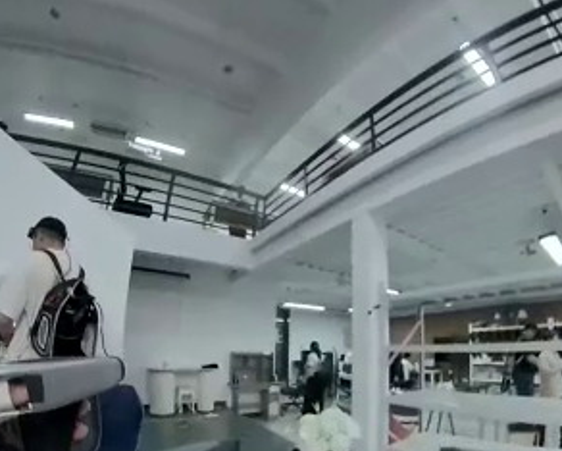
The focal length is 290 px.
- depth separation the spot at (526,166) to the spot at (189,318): 3.38 metres.
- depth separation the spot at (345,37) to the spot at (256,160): 1.92 metres.
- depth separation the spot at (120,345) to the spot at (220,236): 2.39 metres.
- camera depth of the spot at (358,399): 2.02 metres.
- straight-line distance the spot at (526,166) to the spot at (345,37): 3.63 metres.
